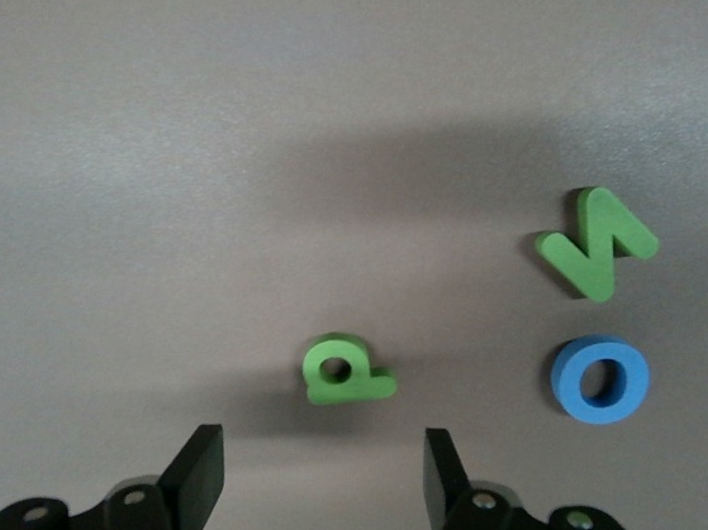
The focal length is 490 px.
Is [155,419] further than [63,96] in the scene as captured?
Yes

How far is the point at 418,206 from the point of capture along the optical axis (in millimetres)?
173

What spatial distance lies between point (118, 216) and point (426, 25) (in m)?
0.124

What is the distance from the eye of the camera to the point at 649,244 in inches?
6.56

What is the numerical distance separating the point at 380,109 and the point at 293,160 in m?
0.034

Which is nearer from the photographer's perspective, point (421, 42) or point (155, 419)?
point (421, 42)

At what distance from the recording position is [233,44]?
16.3cm

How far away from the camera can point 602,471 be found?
0.192 metres

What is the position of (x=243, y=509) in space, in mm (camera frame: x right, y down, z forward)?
(-45, 99, 195)

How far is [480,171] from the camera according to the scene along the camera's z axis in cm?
17.0

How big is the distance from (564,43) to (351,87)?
72 mm

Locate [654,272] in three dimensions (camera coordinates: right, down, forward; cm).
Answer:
(10.9, 0.3, 17.7)

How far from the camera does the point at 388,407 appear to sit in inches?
7.35

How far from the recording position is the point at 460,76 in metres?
0.164

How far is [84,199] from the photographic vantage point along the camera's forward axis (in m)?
0.172

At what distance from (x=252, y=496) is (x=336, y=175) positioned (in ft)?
0.430

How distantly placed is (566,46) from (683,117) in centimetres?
4.7

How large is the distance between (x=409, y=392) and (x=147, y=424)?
102 millimetres

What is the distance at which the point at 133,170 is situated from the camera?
17.0cm

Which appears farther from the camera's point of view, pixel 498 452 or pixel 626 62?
pixel 498 452

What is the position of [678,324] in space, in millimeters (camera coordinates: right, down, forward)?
(121, 22, 181)
